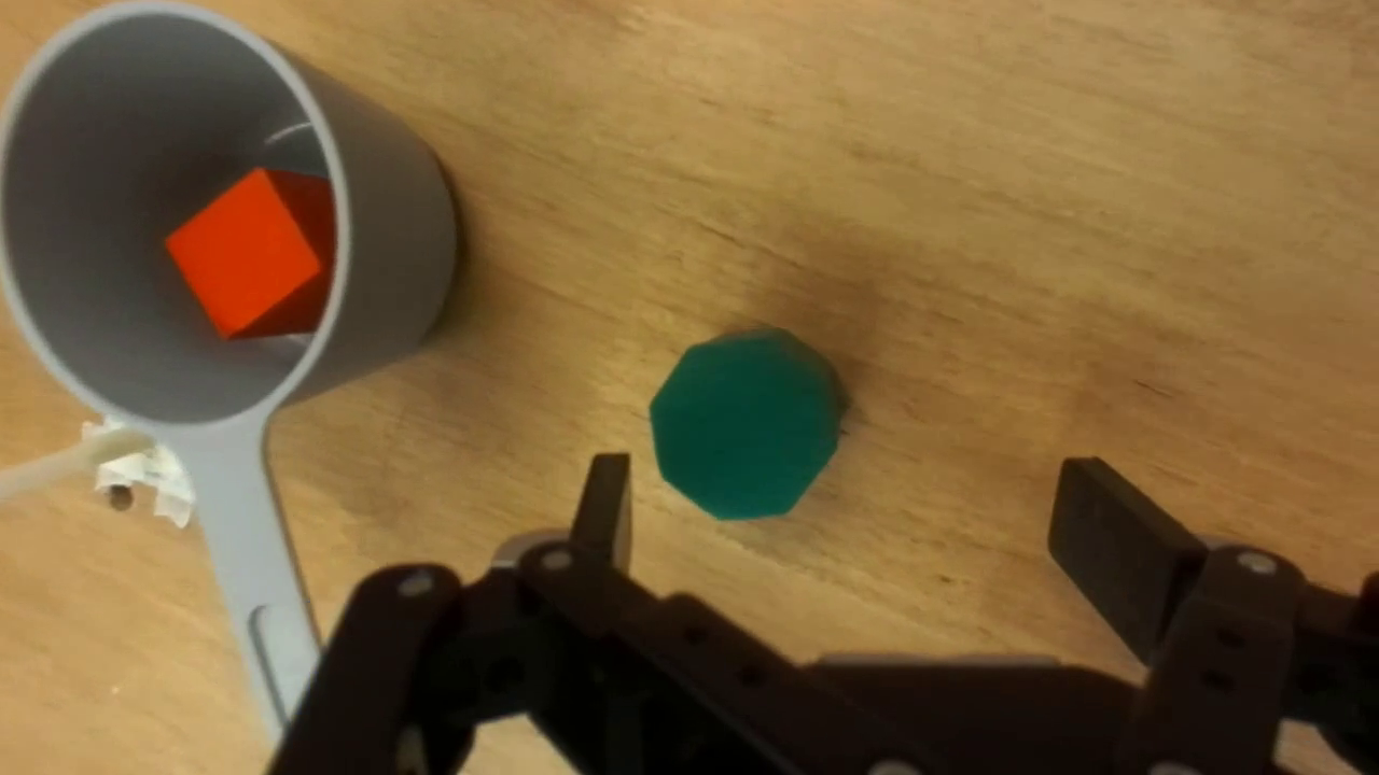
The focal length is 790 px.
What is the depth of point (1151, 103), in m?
0.172
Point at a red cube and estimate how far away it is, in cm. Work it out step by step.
Pixel: (246, 255)
Opposite edges: (248, 174), (255, 336)
Size in the image = √((255 - 248)² + (336 - 174)²) = 162 px
Real size ≈ 3.7 cm
Depth = focal length × real size / size in the image = 790 × 3.7 / 162 = 18.0 cm
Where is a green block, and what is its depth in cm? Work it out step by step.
Pixel: (742, 424)
Opposite edges: (672, 372), (821, 471)
Size in the image = √((821 - 672)² + (471 - 372)²) = 179 px
Real size ≈ 3.7 cm
Depth = focal length × real size / size in the image = 790 × 3.7 / 179 = 16.3 cm
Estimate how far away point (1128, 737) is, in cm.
7.4
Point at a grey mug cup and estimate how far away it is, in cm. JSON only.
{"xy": [399, 226], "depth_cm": 17.2}
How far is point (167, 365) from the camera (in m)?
0.184
